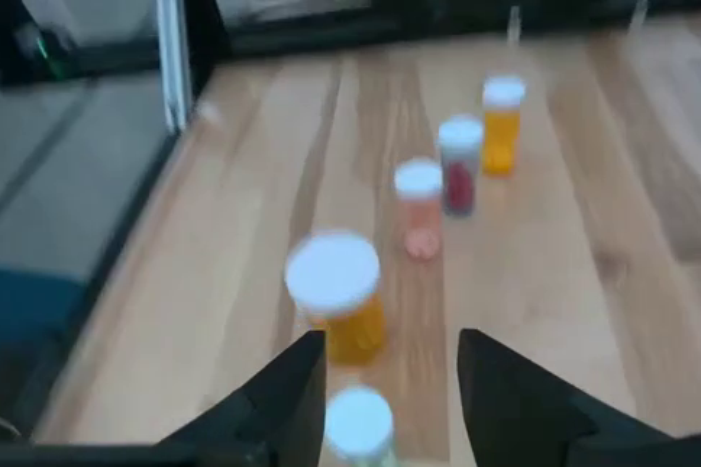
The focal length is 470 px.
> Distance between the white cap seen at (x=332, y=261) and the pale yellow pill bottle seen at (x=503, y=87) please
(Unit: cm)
17.1 centimetres
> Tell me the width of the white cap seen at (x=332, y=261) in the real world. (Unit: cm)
4.5 centimetres
